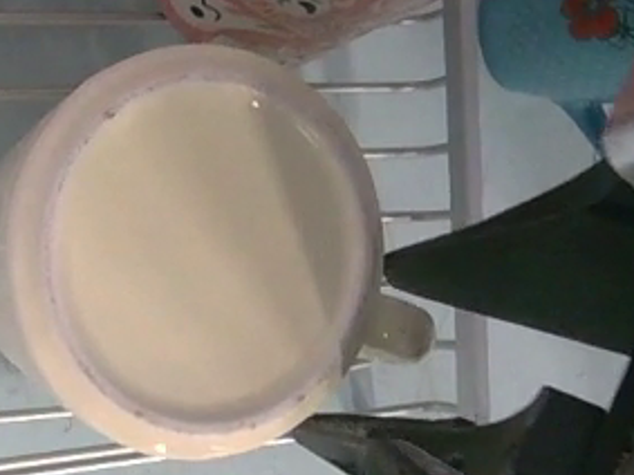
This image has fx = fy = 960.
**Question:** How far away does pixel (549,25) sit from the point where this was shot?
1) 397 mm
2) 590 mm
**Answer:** 1) 397 mm

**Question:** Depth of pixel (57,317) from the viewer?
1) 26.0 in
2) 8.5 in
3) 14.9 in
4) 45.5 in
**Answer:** 2) 8.5 in

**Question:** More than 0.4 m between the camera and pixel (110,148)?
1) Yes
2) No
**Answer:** 2) No

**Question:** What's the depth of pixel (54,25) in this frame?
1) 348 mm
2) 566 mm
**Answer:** 1) 348 mm

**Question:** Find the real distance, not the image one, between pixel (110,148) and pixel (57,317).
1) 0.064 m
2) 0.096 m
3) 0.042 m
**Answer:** 3) 0.042 m

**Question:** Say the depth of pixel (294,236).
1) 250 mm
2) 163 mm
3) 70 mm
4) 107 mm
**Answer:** 1) 250 mm

